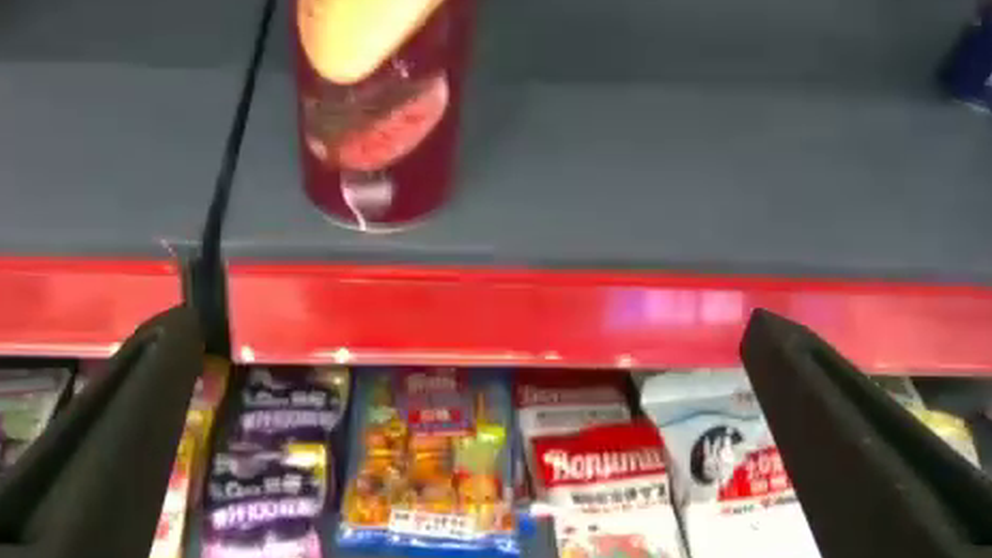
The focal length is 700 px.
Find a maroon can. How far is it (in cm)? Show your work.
Position in the image: (373, 95)
Endpoints: (298, 98), (460, 98)
Span in the image = 460 - 298 = 162 px
Real span ≈ 5.8 cm
Depth = focal length * real span / span in the image = 700 * 5.8 / 162 = 25.1 cm
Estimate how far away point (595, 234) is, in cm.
28.8
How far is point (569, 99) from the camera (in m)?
0.357
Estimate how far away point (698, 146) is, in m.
0.338
